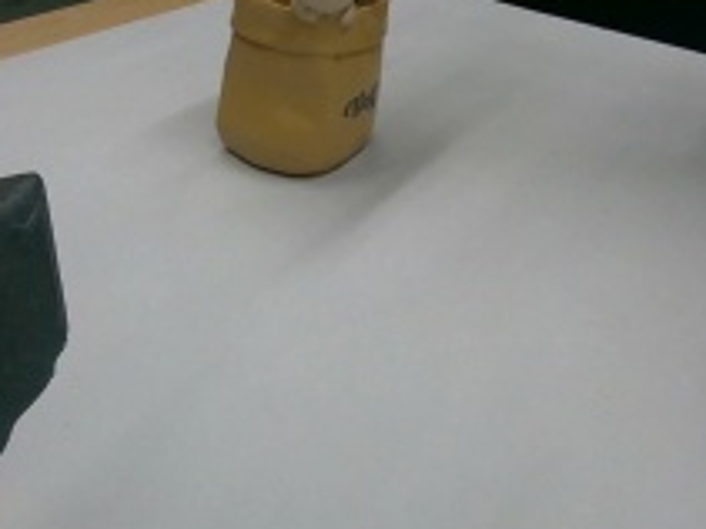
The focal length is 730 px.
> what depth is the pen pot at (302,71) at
0.314 m
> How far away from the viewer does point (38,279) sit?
0.080 m
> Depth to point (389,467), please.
0.215 m
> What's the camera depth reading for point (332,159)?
0.341 m
